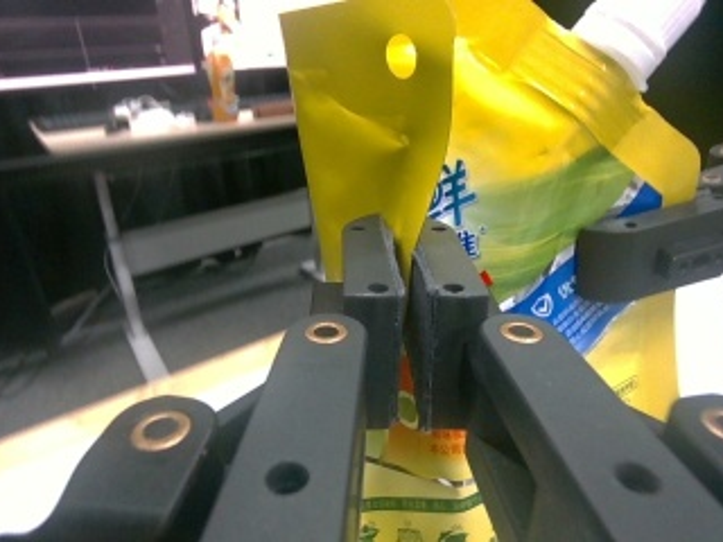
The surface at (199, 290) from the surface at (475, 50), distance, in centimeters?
202.4cm

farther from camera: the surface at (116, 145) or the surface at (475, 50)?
the surface at (116, 145)

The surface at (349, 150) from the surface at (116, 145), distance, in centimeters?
104.4cm

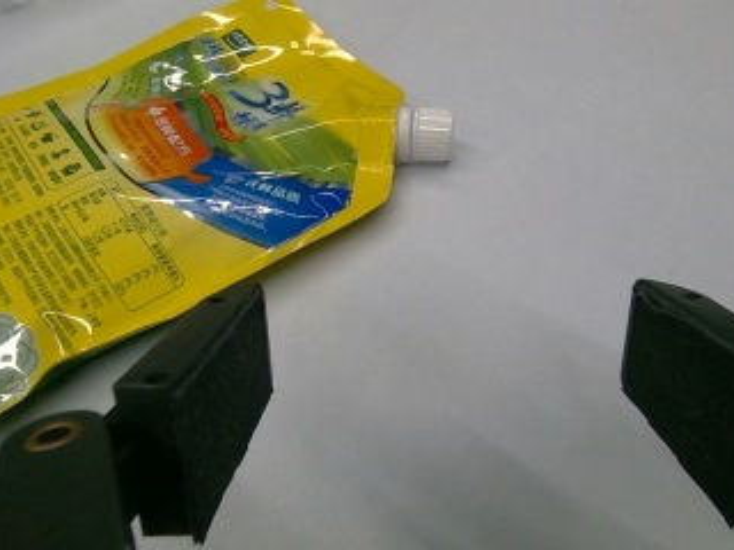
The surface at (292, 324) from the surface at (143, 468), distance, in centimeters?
9.2cm

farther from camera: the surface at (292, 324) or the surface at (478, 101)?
the surface at (478, 101)

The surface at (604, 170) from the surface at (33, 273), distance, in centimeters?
20.2cm

